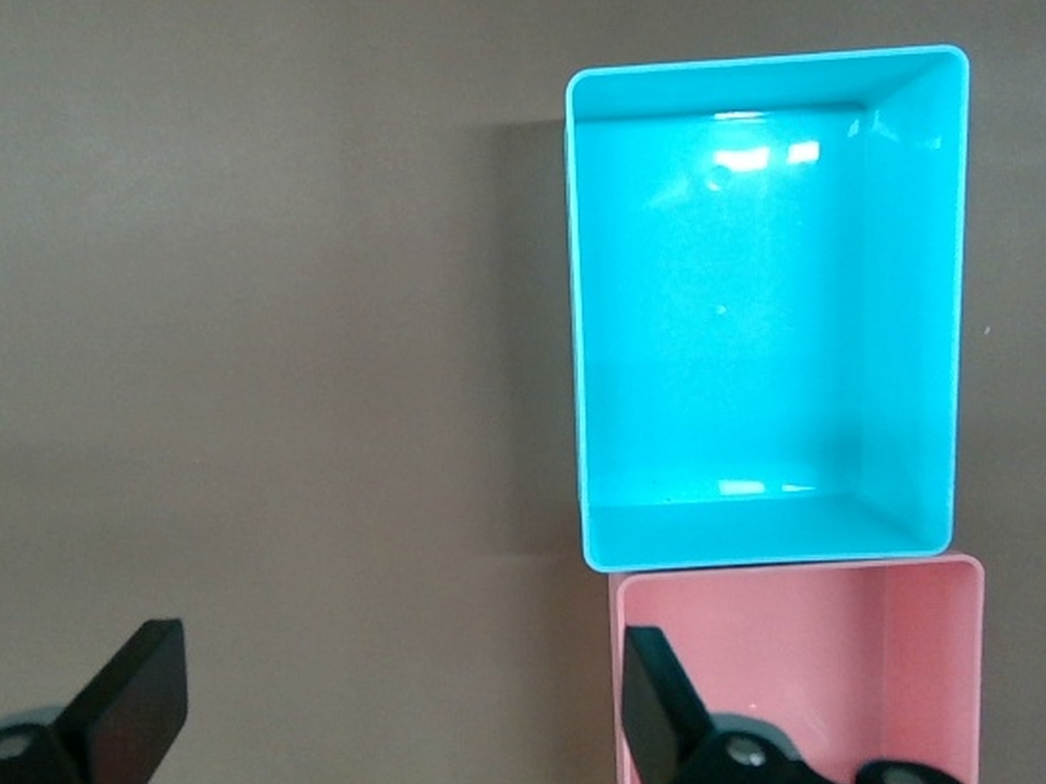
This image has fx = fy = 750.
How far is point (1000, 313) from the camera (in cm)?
56.0
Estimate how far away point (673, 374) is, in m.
0.577
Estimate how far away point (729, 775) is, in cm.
10.0
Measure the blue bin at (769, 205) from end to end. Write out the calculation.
Physical span ≈ 32.3 cm
Opposite edges: (765, 58), (784, 561)
Span in the image = √((784 − 765)² + (561 − 58)²) = 503 px
